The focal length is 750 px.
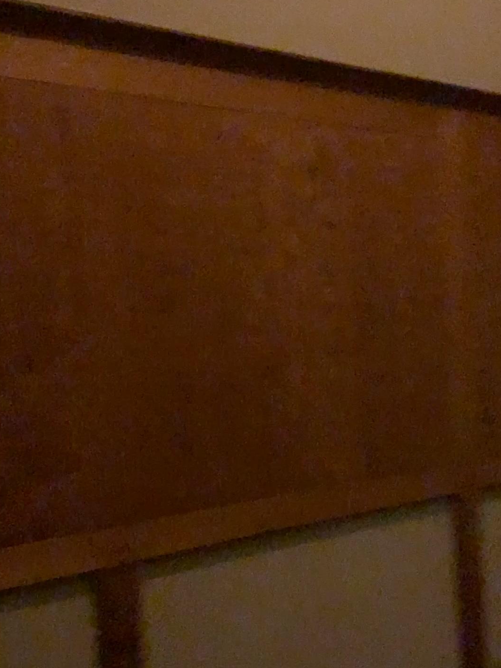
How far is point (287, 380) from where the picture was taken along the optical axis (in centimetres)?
226

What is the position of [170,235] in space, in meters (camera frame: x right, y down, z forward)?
(-0.22, -0.27, 2.07)

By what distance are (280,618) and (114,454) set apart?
0.76 m

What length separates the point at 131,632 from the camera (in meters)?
1.98

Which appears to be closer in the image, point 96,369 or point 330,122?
point 96,369

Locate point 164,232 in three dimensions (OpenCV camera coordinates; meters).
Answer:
(-0.23, -0.28, 2.06)

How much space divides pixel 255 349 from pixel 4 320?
722 millimetres

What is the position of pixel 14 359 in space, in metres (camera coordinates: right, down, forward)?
(-0.56, 0.06, 1.82)

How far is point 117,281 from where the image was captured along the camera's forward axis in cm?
198

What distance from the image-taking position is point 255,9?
2295 millimetres

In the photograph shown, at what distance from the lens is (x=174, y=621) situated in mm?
2049

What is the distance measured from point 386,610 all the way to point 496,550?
58 cm

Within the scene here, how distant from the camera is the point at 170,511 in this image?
6.67ft

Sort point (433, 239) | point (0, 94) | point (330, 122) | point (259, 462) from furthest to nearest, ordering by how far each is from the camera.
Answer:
1. point (433, 239)
2. point (330, 122)
3. point (259, 462)
4. point (0, 94)

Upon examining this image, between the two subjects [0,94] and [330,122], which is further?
[330,122]

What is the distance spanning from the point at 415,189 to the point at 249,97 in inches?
27.6

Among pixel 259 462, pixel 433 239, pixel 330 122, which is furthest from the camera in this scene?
pixel 433 239

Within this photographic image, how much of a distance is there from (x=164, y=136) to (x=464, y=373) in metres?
1.36

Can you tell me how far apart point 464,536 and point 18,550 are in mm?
1613

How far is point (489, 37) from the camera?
2.87 m

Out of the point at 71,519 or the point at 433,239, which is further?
the point at 433,239

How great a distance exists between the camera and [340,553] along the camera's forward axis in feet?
7.78

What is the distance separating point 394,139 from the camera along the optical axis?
2.54m
